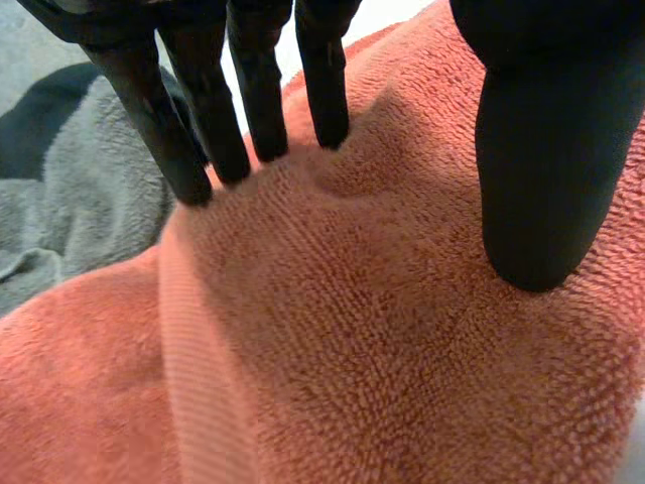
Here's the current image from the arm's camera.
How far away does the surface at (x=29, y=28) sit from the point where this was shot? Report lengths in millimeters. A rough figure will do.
About 471 millimeters.
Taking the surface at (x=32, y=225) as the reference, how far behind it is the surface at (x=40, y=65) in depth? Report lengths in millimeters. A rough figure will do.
About 275 millimeters.
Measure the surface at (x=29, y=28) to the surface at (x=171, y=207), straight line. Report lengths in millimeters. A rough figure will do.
About 448 millimeters.
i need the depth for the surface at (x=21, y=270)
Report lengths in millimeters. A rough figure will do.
About 197 millimeters.
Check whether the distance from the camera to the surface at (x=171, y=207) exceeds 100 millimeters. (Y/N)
Y.
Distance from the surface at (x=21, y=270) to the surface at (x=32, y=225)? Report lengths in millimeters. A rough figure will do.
About 29 millimeters.
